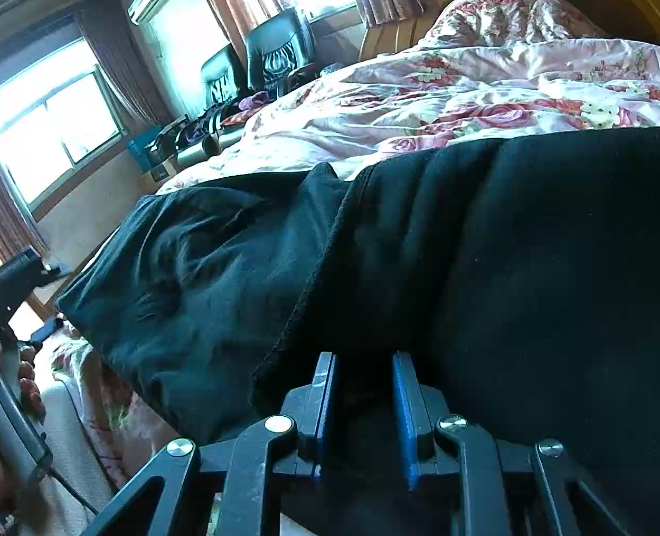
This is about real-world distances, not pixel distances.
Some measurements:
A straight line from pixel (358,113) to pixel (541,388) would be 44.8cm long.
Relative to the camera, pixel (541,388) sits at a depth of 9.7cm.
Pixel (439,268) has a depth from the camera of 13.3cm.
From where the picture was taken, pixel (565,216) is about 10.3cm away.
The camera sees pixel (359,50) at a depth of 171.7cm.
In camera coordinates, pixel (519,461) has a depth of 6.0cm.
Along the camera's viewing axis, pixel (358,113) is 44.7cm out.
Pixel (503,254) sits 11.8cm from the camera.
